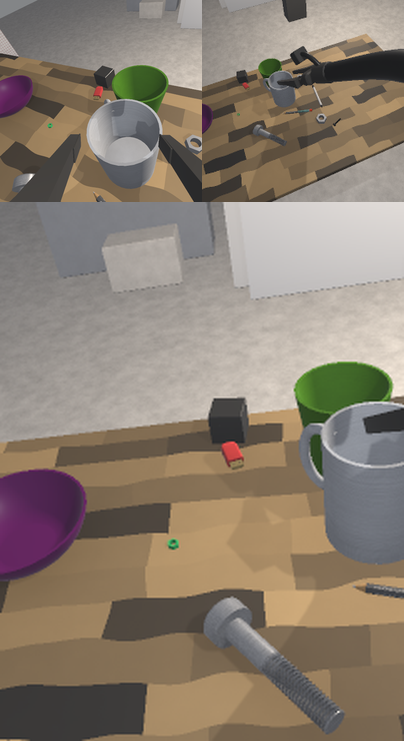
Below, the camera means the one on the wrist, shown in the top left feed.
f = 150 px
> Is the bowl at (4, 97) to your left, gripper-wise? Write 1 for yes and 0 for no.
1
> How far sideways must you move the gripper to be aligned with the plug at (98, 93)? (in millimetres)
Left: 34 mm
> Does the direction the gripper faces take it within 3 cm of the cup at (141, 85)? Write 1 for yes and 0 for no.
0
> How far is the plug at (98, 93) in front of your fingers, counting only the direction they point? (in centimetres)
24.6 cm
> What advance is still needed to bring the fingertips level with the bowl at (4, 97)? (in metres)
0.295 m
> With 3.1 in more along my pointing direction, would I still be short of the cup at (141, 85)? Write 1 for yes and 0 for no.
1
